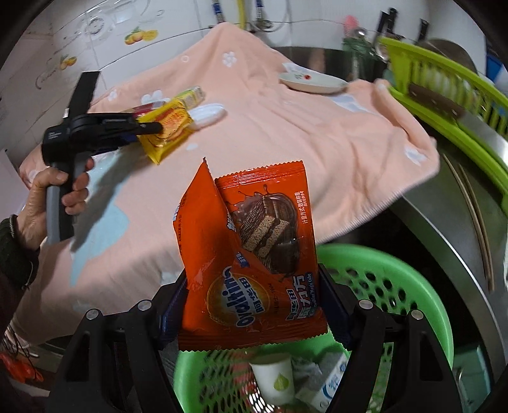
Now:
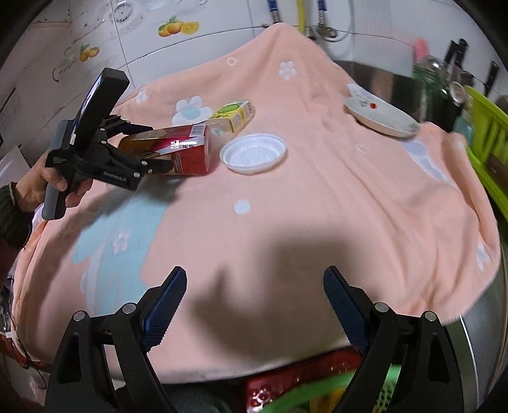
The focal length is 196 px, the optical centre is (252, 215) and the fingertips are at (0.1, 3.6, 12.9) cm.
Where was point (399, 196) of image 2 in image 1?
[317, 121]
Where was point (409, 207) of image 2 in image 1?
[327, 127]
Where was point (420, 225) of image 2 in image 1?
[337, 136]
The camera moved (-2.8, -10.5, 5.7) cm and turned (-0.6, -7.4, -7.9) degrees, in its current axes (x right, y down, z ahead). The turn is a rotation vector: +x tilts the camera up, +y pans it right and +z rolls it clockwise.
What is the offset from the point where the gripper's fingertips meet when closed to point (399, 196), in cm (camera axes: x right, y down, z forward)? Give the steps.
In image 1: (317, 121)
Lens distortion: too large to triangulate
Depth by eye ≈ 18.4 cm
Right of the camera ≈ 17.5 cm
Down from the camera ≈ -2.3 cm
From the fingertips = (right, down, depth) - fingertips = (17.5, -2.3, 18.4) - (0.1, 3.6, 12.9) = (17.4, -5.9, 5.5) cm
Between the fingers? no
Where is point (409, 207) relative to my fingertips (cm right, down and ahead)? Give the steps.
In image 1: (327, 127)
Lens distortion: too large to triangulate
Depth by eye ≈ 16.6 cm
Right of the camera ≈ 17.5 cm
Down from the camera ≈ -1.0 cm
From the fingertips = (right, down, depth) - fingertips = (17.5, -1.0, 16.6) - (0.1, 3.6, 12.9) = (17.4, -4.6, 3.7) cm
Between the fingers? no
